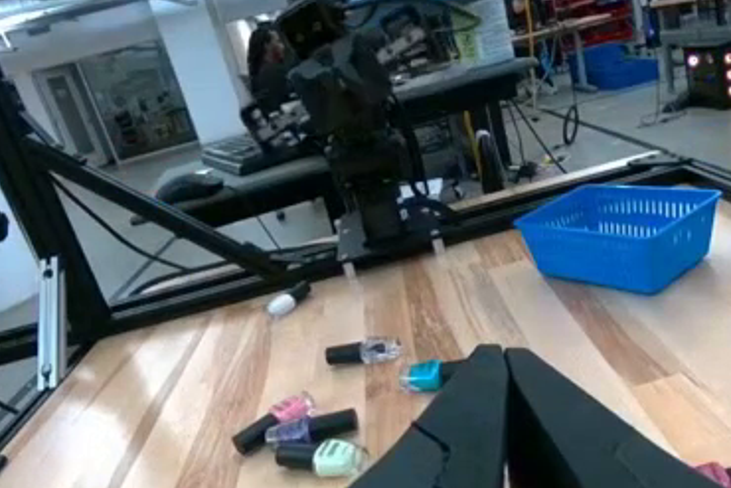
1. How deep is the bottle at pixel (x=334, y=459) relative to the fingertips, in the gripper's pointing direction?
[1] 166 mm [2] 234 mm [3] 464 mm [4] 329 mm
2
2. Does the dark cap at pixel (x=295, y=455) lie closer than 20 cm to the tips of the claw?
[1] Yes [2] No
2
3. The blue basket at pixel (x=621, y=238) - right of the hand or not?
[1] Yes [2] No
1
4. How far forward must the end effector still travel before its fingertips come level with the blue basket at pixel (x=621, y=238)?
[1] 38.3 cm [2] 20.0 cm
1
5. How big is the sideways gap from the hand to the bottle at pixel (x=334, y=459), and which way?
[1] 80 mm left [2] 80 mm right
1
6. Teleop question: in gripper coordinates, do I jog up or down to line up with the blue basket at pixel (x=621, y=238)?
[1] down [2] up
1
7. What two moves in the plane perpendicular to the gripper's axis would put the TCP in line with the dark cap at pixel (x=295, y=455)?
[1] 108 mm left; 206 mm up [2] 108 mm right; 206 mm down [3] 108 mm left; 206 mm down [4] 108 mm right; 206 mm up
3
